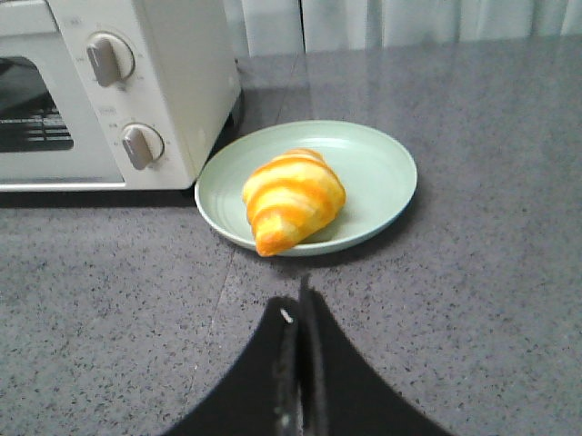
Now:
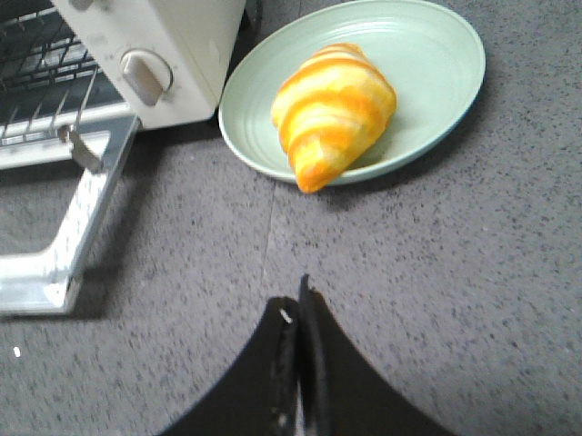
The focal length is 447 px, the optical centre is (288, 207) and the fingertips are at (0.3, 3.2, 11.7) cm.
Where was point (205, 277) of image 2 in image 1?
[155, 320]
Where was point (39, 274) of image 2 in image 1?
out of view
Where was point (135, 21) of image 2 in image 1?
[145, 102]
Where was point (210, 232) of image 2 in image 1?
[168, 282]
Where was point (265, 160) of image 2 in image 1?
[229, 229]
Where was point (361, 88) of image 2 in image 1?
[319, 182]
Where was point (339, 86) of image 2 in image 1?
[302, 177]
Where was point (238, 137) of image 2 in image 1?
[209, 207]
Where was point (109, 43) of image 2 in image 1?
[116, 114]
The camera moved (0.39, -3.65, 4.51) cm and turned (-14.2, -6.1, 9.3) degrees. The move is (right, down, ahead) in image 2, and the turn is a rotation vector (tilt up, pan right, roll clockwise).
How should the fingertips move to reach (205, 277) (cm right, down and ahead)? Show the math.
Same point in image 1: (155, 320)
Lens distortion: small
Without the rotation = (155, 320) rotated by (14.2, 6.1, -9.3) degrees = (219, 221)
Disparity in y = 221 − 277 = -56 px
Pixels from centre = 221 − 207 = 14 px
Depth = (focal length × move down − pixels from centre × move ahead) / disparity = (447 × (-3.65) − 14 × 4.51) / (-56) = (-1631.55 − 63.14) / (-56) = -1694.69 / (-56) = 30.3 cm
Right of the camera = (x − centre x) × depth / focal length = (205 − 288) × 30.3 / 447 = -5.6 cm
Down from the camera = (y − centre y) × depth / focal length = (277 − 207) × 30.3 / 447 = 4.7 cm
From the fingertips = (right, down, depth) − fingertips = (-5.6, 4.7, 30.3) − (0.3, 3.2, 11.7) = (-5.9, 1.5, 18.6) cm
Between the fingers? no
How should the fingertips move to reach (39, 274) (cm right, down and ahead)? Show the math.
Same point in image 1: out of view, so can't triangulate
Depth ≈ 29.6 cm
Right of the camera ≈ -16.3 cm
Down from the camera ≈ 4.4 cm
From the fingertips = (right, down, depth) − fingertips = (-16.3, 4.4, 29.6) − (0.3, 3.2, 11.7) = (-16.6, 1.2, 17.9) cm
Between the fingers? no
